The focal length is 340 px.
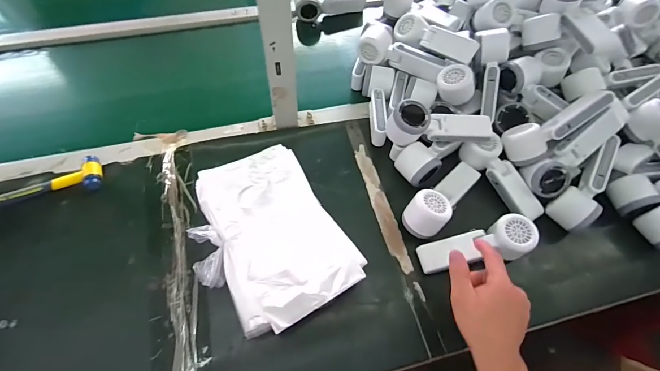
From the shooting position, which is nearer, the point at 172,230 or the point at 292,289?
the point at 292,289

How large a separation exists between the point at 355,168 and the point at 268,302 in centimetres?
26.5

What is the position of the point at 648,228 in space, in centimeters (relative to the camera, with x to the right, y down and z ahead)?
(50.3, 6.8, 53.7)

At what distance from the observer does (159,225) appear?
517 millimetres

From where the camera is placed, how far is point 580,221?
512 mm

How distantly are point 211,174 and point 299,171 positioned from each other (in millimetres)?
126

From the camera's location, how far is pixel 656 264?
0.525m

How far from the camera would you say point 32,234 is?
19.70 inches

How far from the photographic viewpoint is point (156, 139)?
596 millimetres

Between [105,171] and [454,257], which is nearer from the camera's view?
[454,257]

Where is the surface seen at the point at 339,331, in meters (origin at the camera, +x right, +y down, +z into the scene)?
(0.013, 0.197, 0.461)

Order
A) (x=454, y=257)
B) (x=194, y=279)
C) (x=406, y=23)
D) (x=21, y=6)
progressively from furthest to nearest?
(x=21, y=6) > (x=406, y=23) > (x=194, y=279) > (x=454, y=257)

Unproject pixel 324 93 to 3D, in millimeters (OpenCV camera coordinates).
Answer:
(-11, -195, 721)

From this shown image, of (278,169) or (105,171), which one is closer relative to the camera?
(278,169)

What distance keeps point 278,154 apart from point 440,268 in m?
0.288

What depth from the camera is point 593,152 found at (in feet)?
1.783

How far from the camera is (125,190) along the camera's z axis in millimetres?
542

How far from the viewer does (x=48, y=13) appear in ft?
4.699

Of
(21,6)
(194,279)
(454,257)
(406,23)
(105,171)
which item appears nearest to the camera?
(454,257)

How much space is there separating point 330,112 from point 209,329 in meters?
0.412

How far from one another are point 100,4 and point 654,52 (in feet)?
6.393

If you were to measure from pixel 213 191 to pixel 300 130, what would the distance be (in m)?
0.199

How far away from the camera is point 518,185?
553mm
